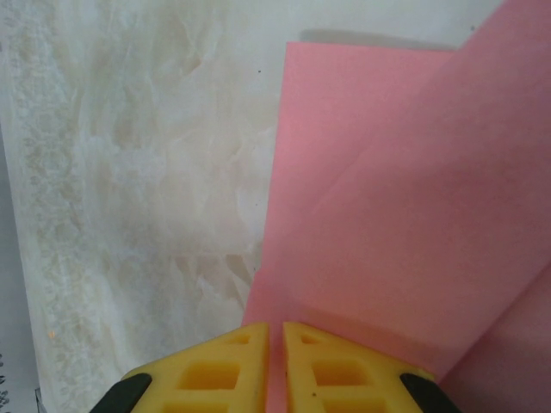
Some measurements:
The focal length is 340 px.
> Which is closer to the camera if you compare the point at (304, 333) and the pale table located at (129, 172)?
point at (304, 333)
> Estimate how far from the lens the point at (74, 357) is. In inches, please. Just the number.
11.7
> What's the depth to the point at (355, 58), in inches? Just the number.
2.8
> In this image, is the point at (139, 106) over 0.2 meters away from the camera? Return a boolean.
False
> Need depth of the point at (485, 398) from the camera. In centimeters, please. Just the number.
6.1
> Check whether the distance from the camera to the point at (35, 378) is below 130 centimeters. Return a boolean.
True
